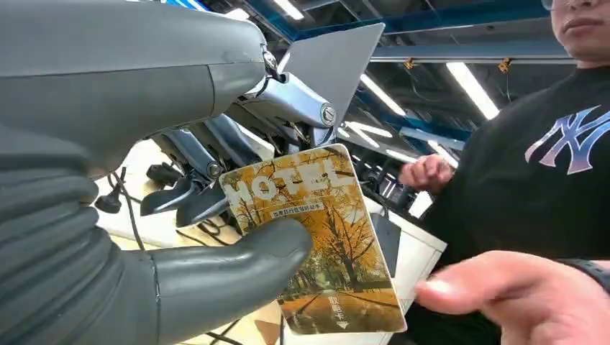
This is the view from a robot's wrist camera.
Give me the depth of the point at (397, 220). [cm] 41.4 cm.
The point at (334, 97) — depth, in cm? 51.3 cm.
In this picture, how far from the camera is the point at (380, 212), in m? 0.400 m.
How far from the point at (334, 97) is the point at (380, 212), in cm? 21.4 cm.
